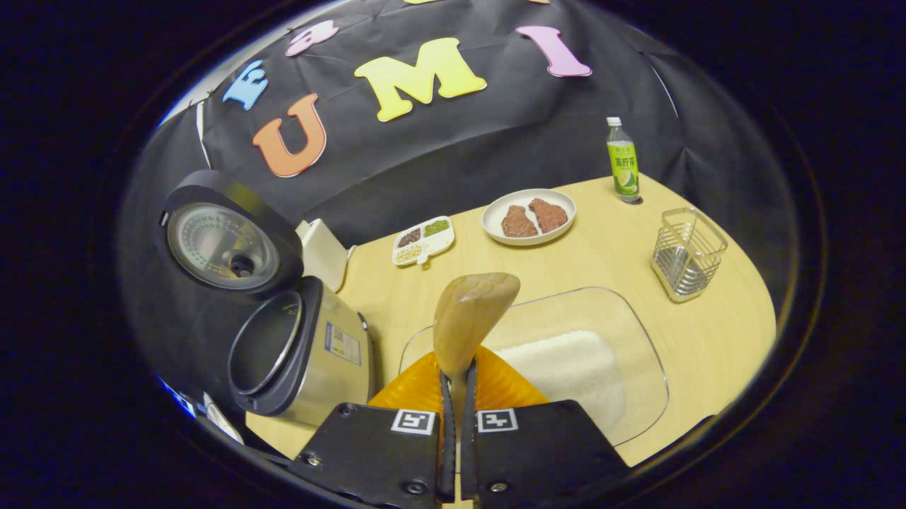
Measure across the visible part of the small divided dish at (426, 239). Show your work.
Actual size ≈ 16.6 cm
Opposite edges: (391, 255), (453, 230)
Apparent size = sqrt((453 - 391)^2 + (255 - 230)^2) = 67 px
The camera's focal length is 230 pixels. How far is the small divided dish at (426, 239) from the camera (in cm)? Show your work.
Distance = focal length * actual size / apparent size = 230 * 16.6 / 67 = 57.0 cm
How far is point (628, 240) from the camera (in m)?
0.32
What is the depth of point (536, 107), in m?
0.50
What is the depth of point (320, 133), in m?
0.51
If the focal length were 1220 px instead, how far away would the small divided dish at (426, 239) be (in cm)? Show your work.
Distance = focal length * actual size / apparent size = 1220 * 16.6 / 67 = 302.3 cm
